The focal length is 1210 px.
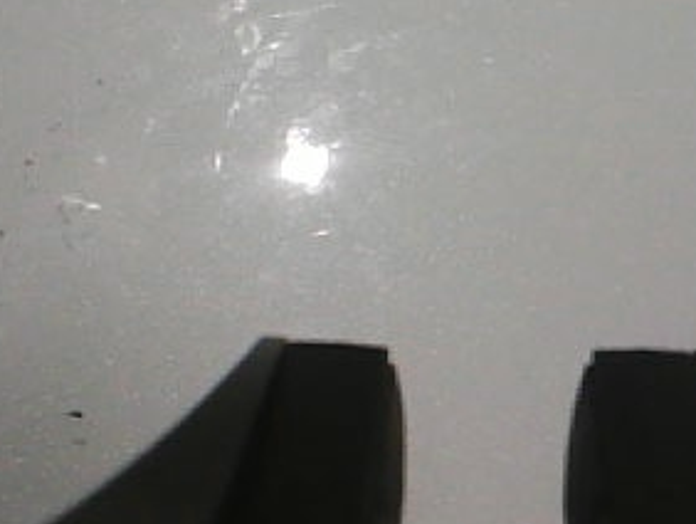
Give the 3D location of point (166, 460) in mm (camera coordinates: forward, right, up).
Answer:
(95, -13, -15)

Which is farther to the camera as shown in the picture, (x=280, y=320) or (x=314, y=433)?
(x=280, y=320)

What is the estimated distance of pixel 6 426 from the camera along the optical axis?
0.971 feet

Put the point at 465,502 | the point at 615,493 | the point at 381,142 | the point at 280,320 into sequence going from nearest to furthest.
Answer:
the point at 615,493 < the point at 465,502 < the point at 280,320 < the point at 381,142

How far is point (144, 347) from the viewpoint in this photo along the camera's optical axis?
0.995 feet

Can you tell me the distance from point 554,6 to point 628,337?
0.105m

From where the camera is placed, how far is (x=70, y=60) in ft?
1.114

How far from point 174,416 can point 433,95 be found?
11.1 cm

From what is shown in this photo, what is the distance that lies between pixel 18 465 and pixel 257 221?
0.080 metres

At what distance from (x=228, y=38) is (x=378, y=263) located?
81 mm

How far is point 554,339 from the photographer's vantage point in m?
0.303

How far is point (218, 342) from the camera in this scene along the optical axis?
0.997ft

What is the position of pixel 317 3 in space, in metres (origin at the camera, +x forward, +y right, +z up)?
(0.349, -0.009, 0.074)

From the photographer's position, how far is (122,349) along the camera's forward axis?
0.303 m

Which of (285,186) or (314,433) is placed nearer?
(314,433)

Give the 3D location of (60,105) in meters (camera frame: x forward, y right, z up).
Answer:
(0.333, -0.076, 0.042)

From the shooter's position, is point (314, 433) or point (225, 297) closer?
point (314, 433)

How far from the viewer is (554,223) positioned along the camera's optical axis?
31.7cm

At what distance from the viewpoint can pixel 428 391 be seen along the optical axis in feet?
0.977

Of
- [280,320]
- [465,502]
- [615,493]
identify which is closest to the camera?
[615,493]

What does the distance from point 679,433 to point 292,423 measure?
0.106 ft

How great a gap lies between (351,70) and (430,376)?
0.303 ft

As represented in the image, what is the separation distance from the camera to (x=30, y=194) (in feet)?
1.055
